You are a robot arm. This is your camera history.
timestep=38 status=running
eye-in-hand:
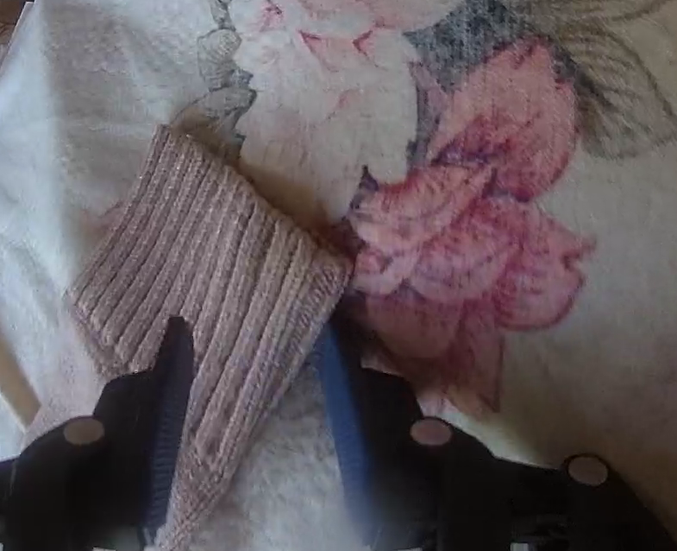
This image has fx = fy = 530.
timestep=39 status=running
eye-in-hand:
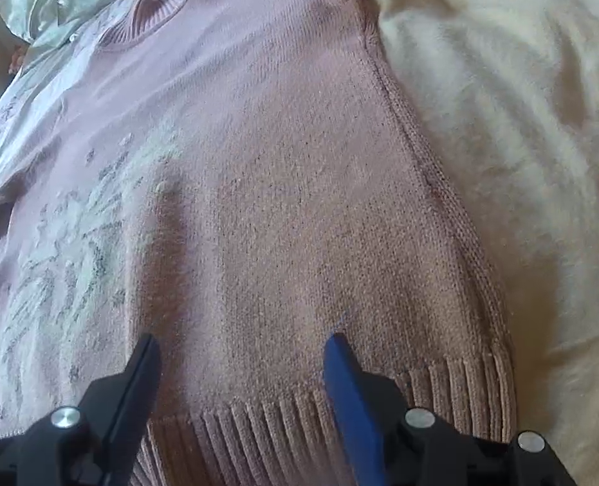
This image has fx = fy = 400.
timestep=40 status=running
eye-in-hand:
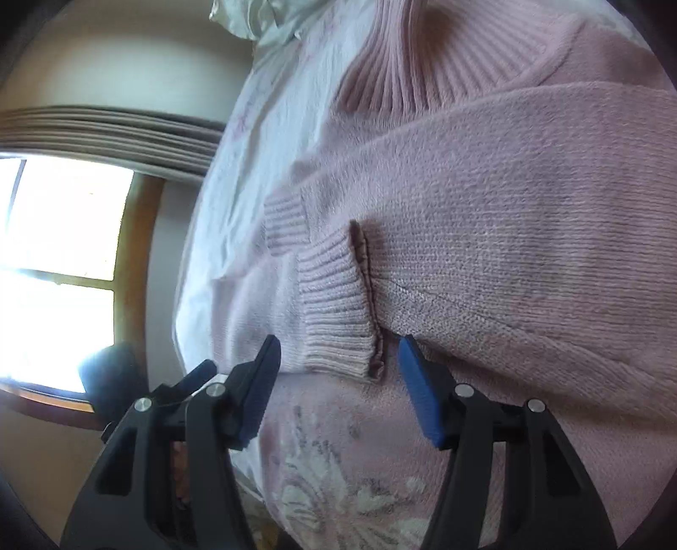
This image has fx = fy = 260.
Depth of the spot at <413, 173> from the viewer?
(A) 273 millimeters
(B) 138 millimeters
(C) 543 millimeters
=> (B)
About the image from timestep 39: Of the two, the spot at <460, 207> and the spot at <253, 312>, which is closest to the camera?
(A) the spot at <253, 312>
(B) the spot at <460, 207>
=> (B)
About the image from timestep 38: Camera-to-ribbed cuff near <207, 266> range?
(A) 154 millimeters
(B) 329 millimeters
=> (A)
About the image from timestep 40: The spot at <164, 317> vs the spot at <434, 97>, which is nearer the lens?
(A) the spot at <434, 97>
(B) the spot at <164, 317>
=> (A)
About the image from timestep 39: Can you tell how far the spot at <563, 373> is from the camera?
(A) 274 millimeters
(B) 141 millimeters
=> (B)
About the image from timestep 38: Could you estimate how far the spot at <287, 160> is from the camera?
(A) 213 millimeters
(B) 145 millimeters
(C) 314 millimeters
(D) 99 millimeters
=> (B)
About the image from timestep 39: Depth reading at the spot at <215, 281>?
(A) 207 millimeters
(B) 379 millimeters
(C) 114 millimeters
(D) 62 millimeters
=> (A)
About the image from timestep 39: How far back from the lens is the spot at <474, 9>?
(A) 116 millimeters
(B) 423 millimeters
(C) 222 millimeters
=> (C)
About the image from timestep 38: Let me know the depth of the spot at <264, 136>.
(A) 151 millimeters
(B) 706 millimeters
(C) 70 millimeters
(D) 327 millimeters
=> (A)
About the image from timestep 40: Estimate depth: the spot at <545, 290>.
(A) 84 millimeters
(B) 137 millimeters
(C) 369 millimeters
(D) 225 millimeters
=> (A)
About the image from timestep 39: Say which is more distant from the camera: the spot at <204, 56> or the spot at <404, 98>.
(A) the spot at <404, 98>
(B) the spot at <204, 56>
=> (B)
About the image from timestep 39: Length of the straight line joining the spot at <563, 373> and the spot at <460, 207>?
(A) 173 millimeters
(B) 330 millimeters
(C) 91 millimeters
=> (C)
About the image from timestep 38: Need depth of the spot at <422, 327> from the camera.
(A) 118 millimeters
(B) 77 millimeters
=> (A)
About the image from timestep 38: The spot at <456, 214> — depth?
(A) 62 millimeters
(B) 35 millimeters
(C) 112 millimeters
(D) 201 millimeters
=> (C)
